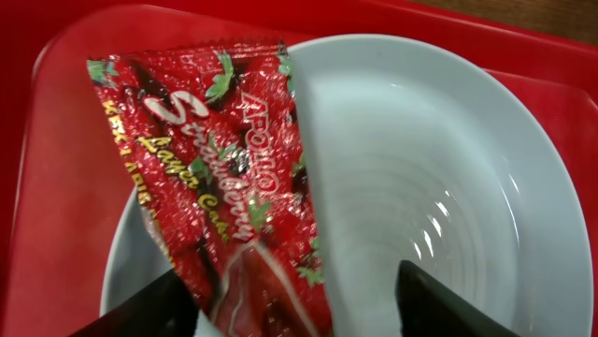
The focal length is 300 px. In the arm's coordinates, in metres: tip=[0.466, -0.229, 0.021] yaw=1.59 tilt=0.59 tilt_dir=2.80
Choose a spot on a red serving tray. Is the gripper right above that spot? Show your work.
Red serving tray: at (76, 187)
Spot straight below the gripper: (296, 276)
Gap right in the image ≈ -0.072 m
Gap up in the image ≈ 0.027 m
Image right, in the arm's axes = (cos(yaw), sin(yaw)) = (cos(1.59), sin(1.59)) = (-0.019, 1.000)
Image up, in the arm's axes = (-sin(yaw), cos(yaw)) = (-1.000, -0.019)
Move = gap right × image right + gap up × image up = -0.072 × (-0.019, 1.000) + 0.027 × (-1.000, -0.019) = (-0.026, -0.073) m
New position = tip + move = (0.466, -0.229) + (-0.026, -0.073) = (0.440, -0.302) m
Length of the move = √((-0.026)² + (-0.073)²) = 0.077 m
Lined up (within 0.02 m)? 0.077 ≥ 0.02, so no
